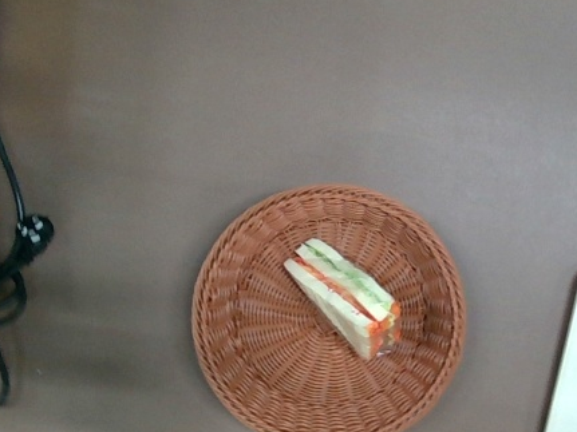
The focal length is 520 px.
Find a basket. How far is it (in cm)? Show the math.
Pixel: (256, 353)
Endpoints: (192, 318), (463, 318)
Size in the image = 463 - 192 = 271 px
Physical size ≈ 29.1 cm
Depth = focal length × physical size / size in the image = 520 × 29.1 / 271 = 55.8 cm
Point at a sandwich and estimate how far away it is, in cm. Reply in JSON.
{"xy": [346, 298], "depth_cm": 50.6}
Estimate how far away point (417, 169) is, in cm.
59.2
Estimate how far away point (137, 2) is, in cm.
55.3
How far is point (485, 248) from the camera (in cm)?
60.9
